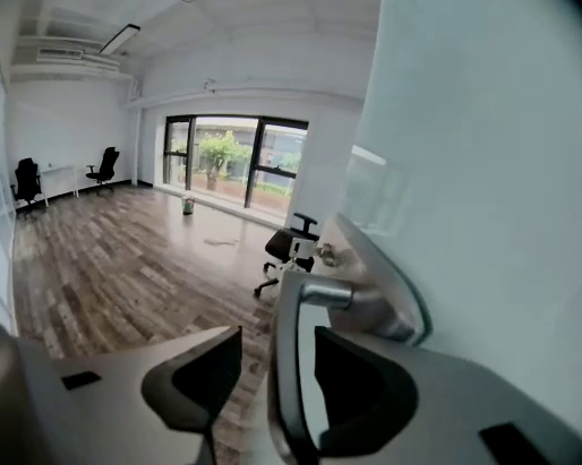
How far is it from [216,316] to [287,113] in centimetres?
289.5

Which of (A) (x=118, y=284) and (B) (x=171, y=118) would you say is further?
(B) (x=171, y=118)

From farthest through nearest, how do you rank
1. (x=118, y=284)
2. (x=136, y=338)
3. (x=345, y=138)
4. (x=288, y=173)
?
(x=288, y=173), (x=345, y=138), (x=118, y=284), (x=136, y=338)

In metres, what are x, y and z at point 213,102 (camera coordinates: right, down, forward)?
(-1.440, -2.589, 2.707)

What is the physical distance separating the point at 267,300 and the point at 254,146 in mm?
2713

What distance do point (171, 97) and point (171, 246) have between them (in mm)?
3143

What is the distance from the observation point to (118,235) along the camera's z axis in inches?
61.15

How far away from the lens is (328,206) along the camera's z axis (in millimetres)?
2633

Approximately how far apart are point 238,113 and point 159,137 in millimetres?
2428

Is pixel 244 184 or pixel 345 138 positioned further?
pixel 244 184

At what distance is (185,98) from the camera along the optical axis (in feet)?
8.183

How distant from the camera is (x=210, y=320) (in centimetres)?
105.8

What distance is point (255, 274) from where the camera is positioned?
1707 mm

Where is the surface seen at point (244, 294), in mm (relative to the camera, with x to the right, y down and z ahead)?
(-409, 550, 1403)

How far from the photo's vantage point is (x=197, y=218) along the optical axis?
257.0 cm

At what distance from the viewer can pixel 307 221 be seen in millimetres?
1718

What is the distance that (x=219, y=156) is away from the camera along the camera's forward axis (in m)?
3.278
